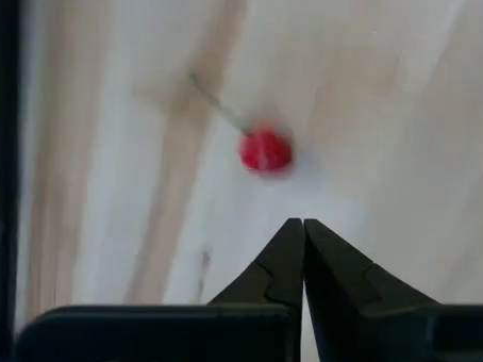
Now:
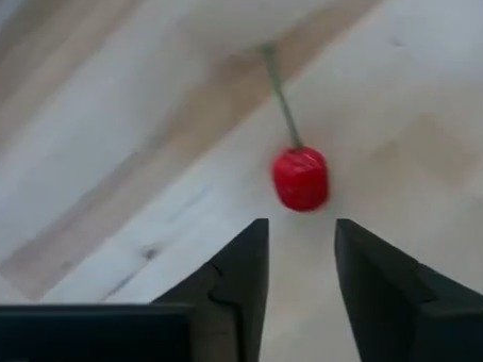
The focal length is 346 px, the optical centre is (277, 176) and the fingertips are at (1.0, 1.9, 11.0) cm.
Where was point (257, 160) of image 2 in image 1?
[232, 158]
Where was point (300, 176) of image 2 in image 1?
[262, 153]
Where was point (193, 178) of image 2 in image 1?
[202, 190]
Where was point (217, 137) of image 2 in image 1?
[197, 157]
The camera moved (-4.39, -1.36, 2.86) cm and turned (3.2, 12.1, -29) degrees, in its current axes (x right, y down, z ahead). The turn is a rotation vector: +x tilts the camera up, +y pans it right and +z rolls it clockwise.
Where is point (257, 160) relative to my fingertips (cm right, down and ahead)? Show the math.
Same point in image 1: (232, 158)
Lens distortion: small
Without the rotation = (232, 158) rotated by (-3.2, -12.1, 29) degrees = (168, 137)
Disparity in x = 168 - 257 = -89 px
Pixels from centre = 168 - 277 = -109 px
Depth = (focal length * move right - pixels from centre * move ahead) / disparity = (346 * (-4.39) - (-109) * 2.86) / (-89) = (-1518.94 - (-311.74)) / (-89) = -1207.2 / (-89) = 13.6 cm
Right of the camera = (x - centre x) * depth / focal length = (257 - 277) * 13.6 / 346 = -0.8 cm
Down from the camera = (y - centre y) * depth / focal length = (160 - 176) * 13.6 / 346 = -0.6 cm
From the fingertips = (right, down, depth) - fingertips = (-0.8, -0.6, 13.6) - (1.0, 1.9, 11.0) = (-1.8, -2.5, 2.6) cm
Is that point where the fingertips would close? no
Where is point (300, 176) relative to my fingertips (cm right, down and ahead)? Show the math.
Same point in image 1: (262, 153)
Lens distortion: small
Without the rotation = (262, 153) rotated by (-3.2, -12.1, 29) degrees = (199, 148)
Disparity in x = 199 - 300 = -101 px
Pixels from centre = 199 - 277 = -78 px
Depth = (focal length * move right - pixels from centre * move ahead) / disparity = (346 * (-4.39) - (-78) * 2.86) / (-101) = (-1518.94 - (-223.08)) / (-101) = -1295.86 / (-101) = 12.8 cm
Right of the camera = (x - centre x) * depth / focal length = (300 - 277) * 12.8 / 346 = 0.9 cm
Down from the camera = (y - centre y) * depth / focal length = (176 - 176) * 12.8 / 346 = 0.0 cm
From the fingertips = (right, down, depth) - fingertips = (0.9, 0.0, 12.8) - (1.0, 1.9, 11.0) = (-0.1, -1.9, 1.8) cm
Is that point where the fingertips would close? no
